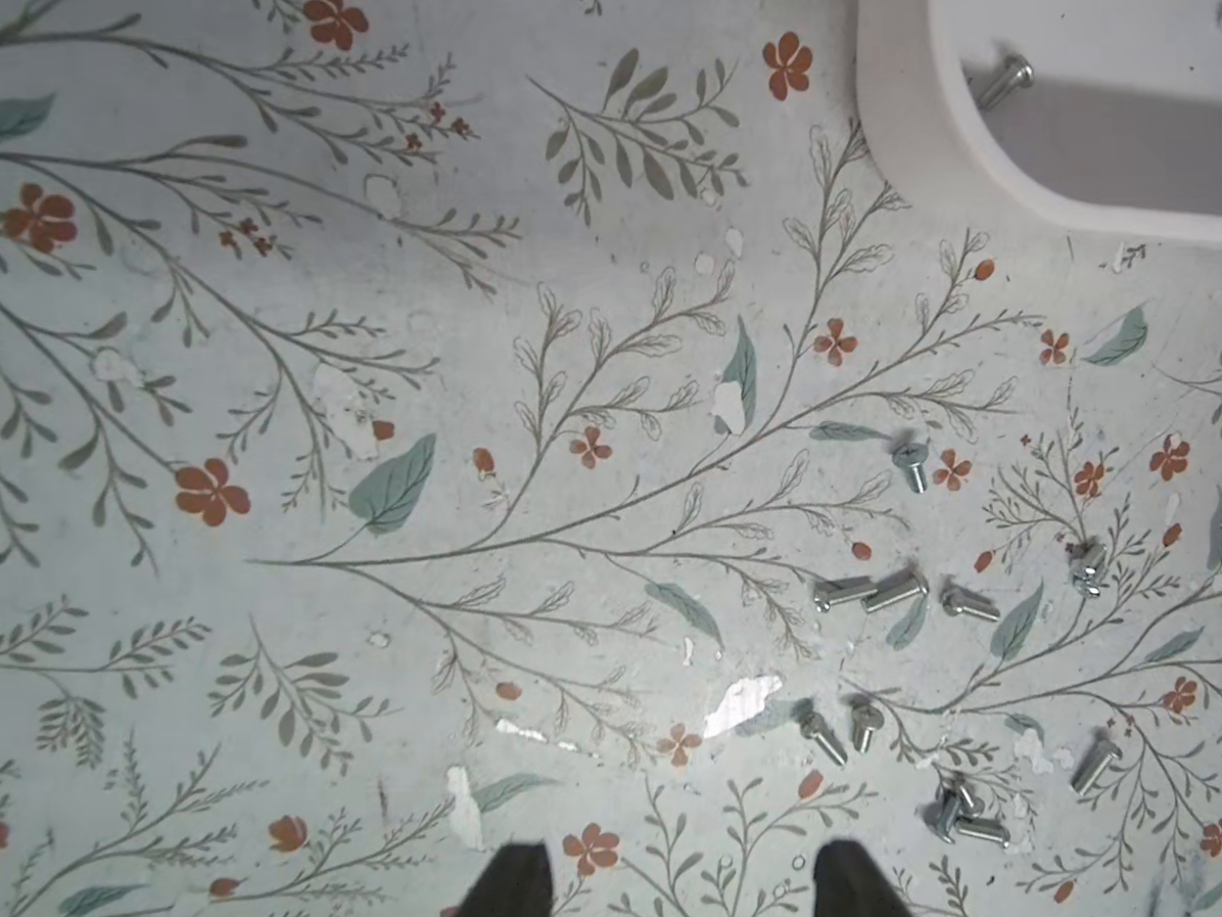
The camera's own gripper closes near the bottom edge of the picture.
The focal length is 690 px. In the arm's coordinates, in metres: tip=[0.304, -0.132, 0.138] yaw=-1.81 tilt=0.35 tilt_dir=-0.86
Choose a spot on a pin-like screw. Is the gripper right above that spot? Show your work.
Pin-like screw: at (907, 458)
Where the gripper would land: (611, 578)
Error right in the picture ≈ 0.096 m
Error up in the picture ≈ 0.036 m
Picture right, in the arm's axes = (cos(yaw), sin(yaw)) = (cos(-1.81), sin(-1.81)) = (-0.237, -0.972)
Picture up, in the arm's axes = (-sin(yaw), cos(yaw)) = (0.972, -0.237)
Move = error right · picture right + error up · picture up = 0.096 · (-0.237, -0.972) + 0.036 · (0.972, -0.237) = (0.012, -0.102) m
Target = tip + move = (0.304, -0.132) + (0.012, -0.102) = (0.316, -0.234) m
Length of the move = √(0.012² + (-0.102)²) = 0.103 m
Lined up (within 0.02 m)? 0.103 ≥ 0.02, so no
